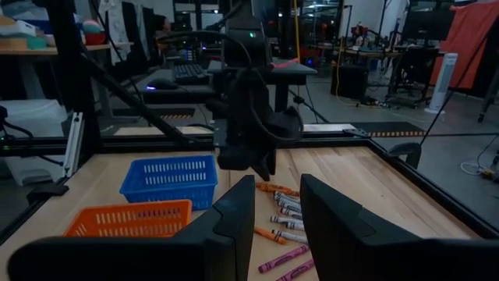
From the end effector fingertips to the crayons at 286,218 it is 33 cm.
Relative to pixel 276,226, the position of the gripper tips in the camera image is higher.
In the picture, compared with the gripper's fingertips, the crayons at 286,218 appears lower.
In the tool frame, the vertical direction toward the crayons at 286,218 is down.
